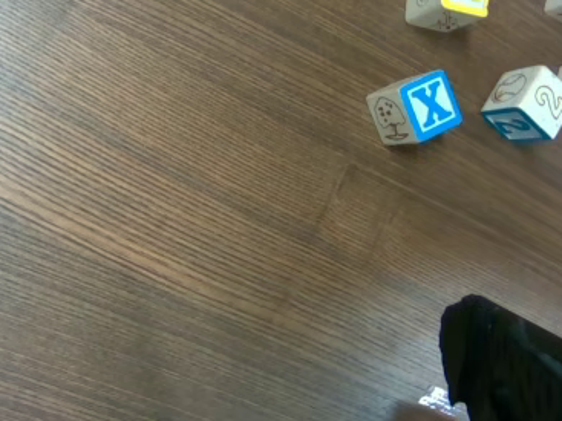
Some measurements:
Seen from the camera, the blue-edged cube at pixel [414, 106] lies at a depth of 9.7 in.
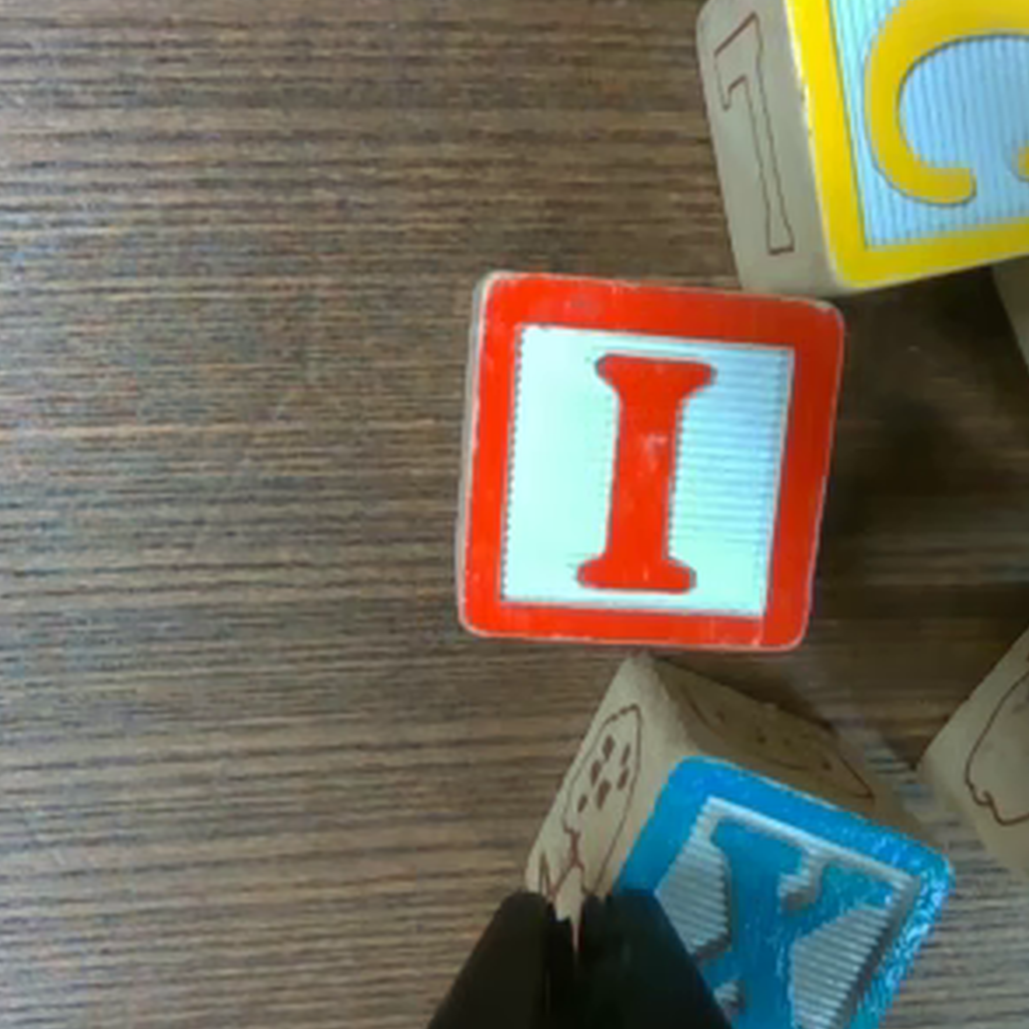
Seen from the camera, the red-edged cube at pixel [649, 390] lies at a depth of 3.6 in.
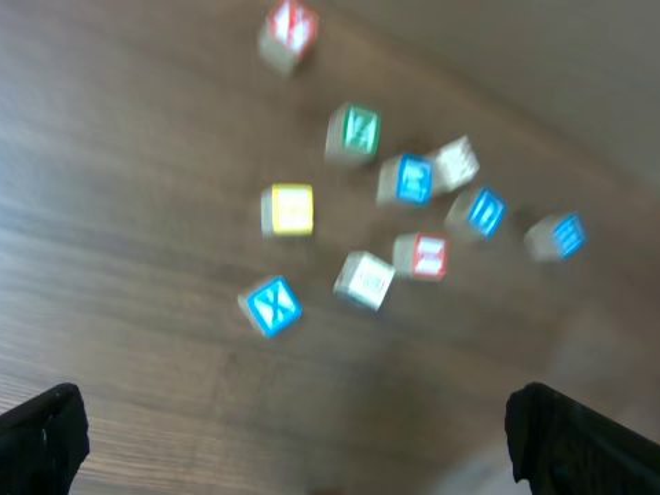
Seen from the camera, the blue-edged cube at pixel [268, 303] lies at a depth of 12.2 in.
